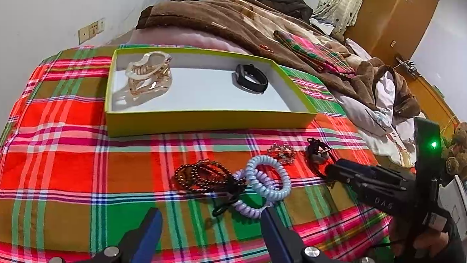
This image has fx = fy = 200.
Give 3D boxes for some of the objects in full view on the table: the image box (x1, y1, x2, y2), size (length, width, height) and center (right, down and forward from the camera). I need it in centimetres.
1. brown beaded hair tie: [175, 159, 246, 216]; [6.0, 4.2, 1.9]; [-1.9, 4.0, 18.0] cm

